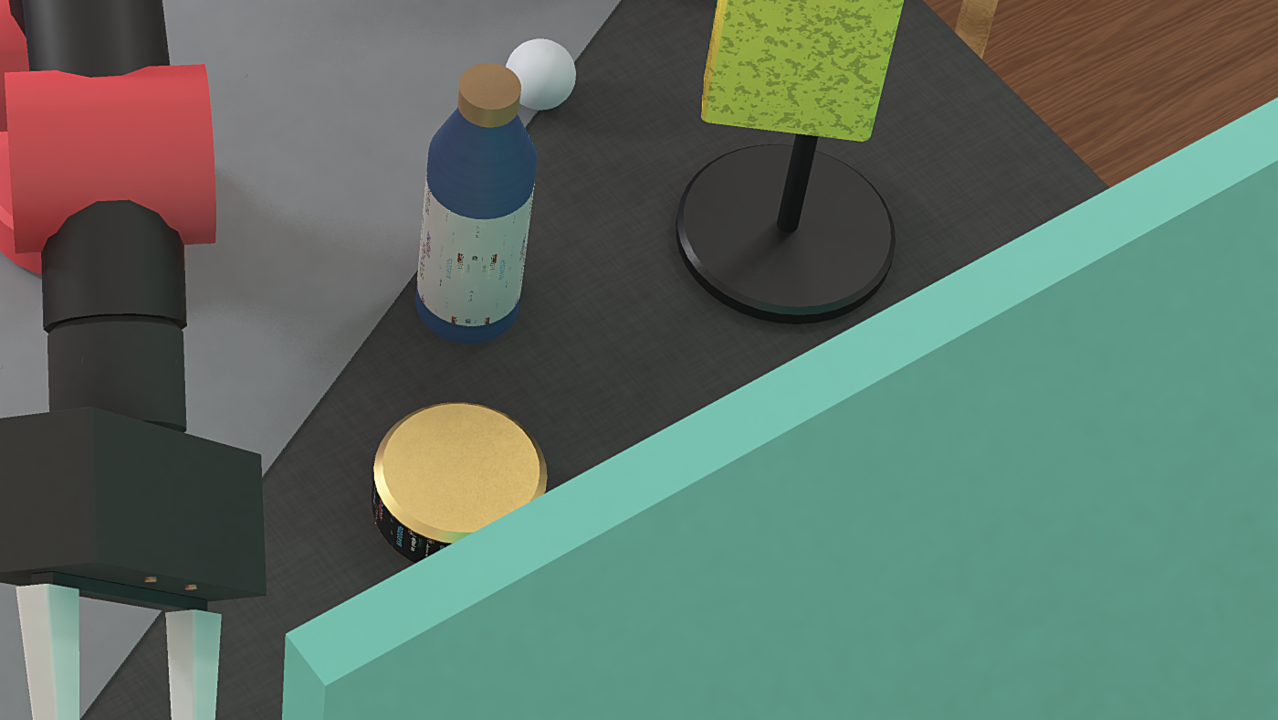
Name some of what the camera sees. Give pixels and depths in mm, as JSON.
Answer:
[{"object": "can", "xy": [452, 475], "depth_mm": 1624}]

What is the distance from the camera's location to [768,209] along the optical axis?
1777 millimetres

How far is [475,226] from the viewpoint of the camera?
164.3 centimetres

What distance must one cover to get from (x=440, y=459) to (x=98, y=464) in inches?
15.25

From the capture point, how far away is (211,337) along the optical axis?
1.702m

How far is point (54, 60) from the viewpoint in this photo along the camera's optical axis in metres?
1.346

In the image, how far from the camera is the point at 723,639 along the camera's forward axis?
3.497 ft

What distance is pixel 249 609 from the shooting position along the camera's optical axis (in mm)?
1607

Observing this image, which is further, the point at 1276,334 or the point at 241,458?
the point at 241,458

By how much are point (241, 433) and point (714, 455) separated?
0.728 m

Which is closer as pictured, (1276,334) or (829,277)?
(1276,334)

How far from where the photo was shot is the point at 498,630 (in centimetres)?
95.7

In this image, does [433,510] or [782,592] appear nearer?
[782,592]

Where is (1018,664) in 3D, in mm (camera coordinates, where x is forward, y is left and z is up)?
(1265, -144, -116)

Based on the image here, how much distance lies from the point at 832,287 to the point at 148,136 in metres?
0.522

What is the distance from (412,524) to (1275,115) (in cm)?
63.4

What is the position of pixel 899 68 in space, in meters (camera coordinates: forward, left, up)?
(1.868, -0.146, 0.164)

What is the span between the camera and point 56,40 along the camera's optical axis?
1.348 m
